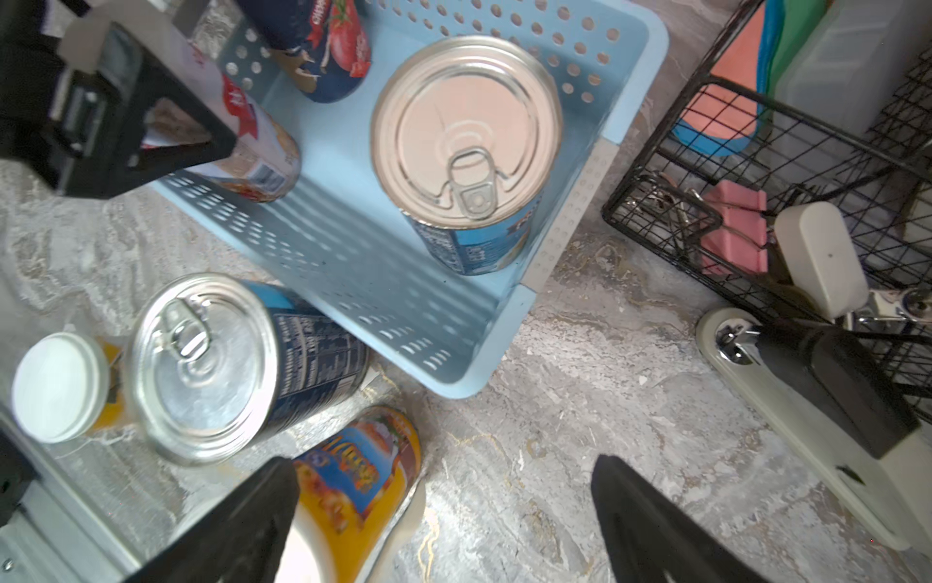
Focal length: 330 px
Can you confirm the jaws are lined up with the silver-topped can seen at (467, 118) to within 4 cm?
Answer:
No
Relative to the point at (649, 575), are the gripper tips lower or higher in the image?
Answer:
The gripper tips are higher in the image.
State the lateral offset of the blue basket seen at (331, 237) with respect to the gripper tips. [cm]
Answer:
The lateral move that lines the hand up with the blue basket seen at (331, 237) is 10.0 cm to the left.
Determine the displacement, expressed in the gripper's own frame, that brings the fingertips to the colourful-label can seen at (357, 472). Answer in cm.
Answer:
In the end effector's own frame, reaching the colourful-label can seen at (357, 472) takes a move of 4.7 cm to the left, 6.1 cm down and 4.4 cm forward.
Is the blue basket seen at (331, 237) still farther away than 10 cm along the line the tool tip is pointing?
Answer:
Yes
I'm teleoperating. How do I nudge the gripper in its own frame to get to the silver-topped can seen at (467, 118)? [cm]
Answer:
The fingertips will meet the silver-topped can seen at (467, 118) after a gripper-frame move of 0.7 cm to the right, 8.6 cm up and 10.3 cm forward.
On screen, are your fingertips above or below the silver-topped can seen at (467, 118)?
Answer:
In the image, the fingertips are below the silver-topped can seen at (467, 118).
